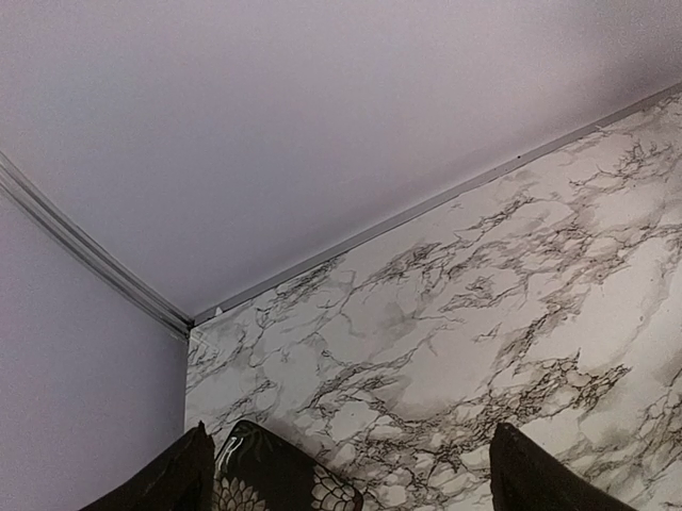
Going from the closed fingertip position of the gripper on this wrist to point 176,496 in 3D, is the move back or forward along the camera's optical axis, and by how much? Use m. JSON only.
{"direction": "back", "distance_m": 0.024}

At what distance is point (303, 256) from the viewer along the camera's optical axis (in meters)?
0.56

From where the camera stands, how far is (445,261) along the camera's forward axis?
0.44 meters

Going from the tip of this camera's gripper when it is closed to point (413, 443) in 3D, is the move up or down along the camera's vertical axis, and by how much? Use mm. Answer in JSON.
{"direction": "down", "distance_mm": 125}

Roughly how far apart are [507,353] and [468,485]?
13.6 centimetres

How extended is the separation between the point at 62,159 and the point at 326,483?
523 millimetres

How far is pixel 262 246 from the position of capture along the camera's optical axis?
54.6 cm

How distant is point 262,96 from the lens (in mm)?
390

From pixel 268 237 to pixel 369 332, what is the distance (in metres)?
0.22

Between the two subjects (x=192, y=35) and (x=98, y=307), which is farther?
(x=98, y=307)

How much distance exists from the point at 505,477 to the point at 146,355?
58.6 cm

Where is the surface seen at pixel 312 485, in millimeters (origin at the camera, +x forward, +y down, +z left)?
(321, 230, 36)

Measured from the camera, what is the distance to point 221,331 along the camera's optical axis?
54.7 centimetres

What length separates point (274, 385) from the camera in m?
0.44

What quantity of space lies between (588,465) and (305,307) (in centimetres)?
39.5

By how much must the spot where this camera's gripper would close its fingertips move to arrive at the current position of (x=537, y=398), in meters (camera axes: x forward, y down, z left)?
(0.198, 0.075, -0.178)

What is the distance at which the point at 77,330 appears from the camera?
0.41 meters

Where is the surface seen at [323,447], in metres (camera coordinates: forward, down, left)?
(0.357, 0.202, 0.027)

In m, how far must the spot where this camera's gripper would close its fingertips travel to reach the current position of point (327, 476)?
0.27

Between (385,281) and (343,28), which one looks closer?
(343,28)

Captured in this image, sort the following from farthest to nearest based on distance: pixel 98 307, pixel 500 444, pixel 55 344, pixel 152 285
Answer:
pixel 152 285, pixel 98 307, pixel 55 344, pixel 500 444

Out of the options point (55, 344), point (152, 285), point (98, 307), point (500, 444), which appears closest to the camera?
point (500, 444)

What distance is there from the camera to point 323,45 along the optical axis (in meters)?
0.36

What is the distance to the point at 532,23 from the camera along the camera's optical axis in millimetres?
361

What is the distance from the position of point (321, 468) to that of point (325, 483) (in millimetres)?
17

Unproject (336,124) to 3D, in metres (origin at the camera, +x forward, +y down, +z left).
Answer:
(0.433, -0.175, 0.015)

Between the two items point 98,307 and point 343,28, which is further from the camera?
point 98,307
